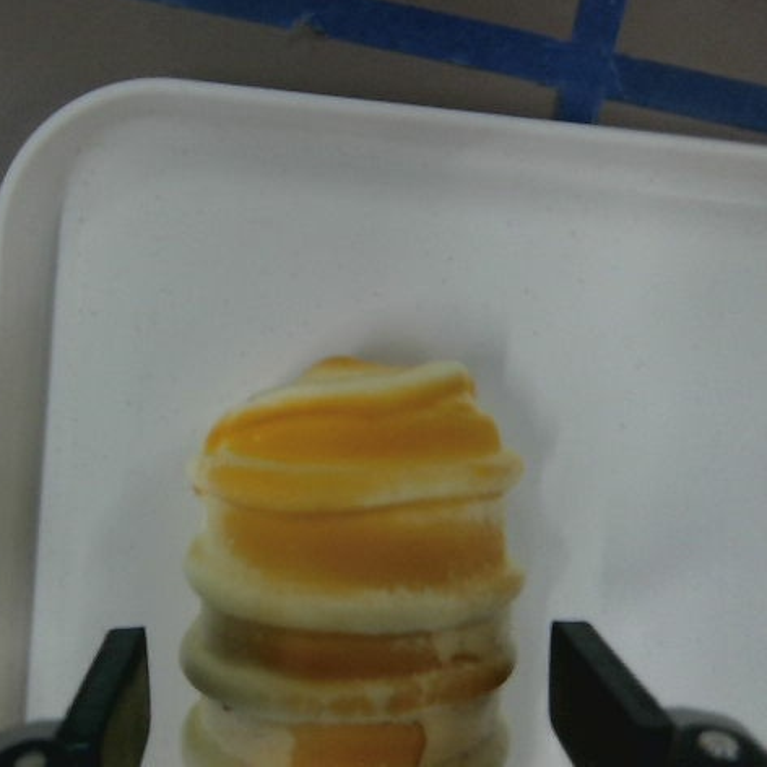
Q: Which is closer to the gripper's fingertips, the bread located at x=351, y=538 or the white tray located at x=254, y=231?
A: Between the bread located at x=351, y=538 and the white tray located at x=254, y=231, my fingertips are closest to the bread.
